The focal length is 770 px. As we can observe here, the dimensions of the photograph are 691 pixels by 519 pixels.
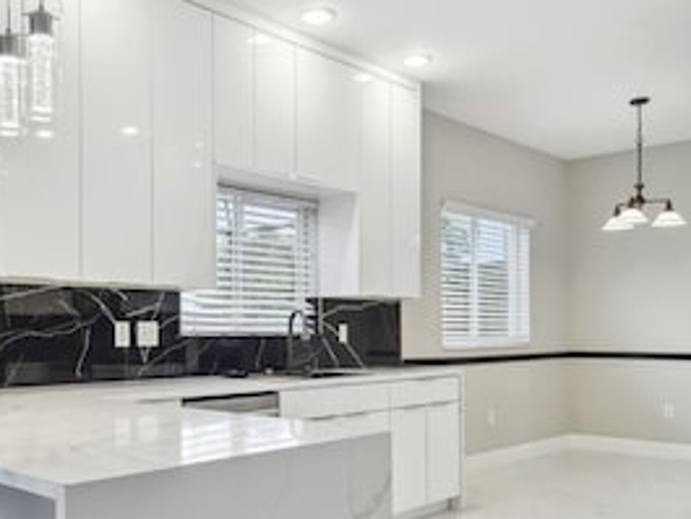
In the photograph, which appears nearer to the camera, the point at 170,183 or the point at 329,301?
the point at 170,183

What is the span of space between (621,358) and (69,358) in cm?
534

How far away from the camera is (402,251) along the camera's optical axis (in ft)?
16.0

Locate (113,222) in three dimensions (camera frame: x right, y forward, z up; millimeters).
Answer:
(-994, 3195, 150)

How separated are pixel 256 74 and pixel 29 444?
2753mm

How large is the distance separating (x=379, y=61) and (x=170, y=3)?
5.12ft

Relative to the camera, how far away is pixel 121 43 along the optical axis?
3288 millimetres

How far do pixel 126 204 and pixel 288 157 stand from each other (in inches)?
42.6

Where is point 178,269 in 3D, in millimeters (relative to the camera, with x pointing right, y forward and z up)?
(-776, 3467, -54)

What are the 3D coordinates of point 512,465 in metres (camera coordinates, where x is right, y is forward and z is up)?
(1.33, 6.34, -1.69)

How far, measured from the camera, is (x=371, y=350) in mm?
5112

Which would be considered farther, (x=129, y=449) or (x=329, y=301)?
(x=329, y=301)

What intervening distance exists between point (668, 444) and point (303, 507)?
5906 millimetres

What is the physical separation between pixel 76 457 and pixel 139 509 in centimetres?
19

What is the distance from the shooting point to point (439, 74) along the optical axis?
198 inches

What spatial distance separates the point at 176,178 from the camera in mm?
3491

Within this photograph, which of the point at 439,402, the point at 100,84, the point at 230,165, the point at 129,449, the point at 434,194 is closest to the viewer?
the point at 129,449

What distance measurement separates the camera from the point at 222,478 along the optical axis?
1.45 meters

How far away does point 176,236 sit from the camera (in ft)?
11.4

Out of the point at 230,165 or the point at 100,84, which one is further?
the point at 230,165

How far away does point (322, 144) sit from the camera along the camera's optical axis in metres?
4.31

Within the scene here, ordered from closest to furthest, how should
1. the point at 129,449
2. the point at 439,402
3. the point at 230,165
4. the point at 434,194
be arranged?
the point at 129,449 → the point at 230,165 → the point at 439,402 → the point at 434,194

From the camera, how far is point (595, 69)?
506 cm
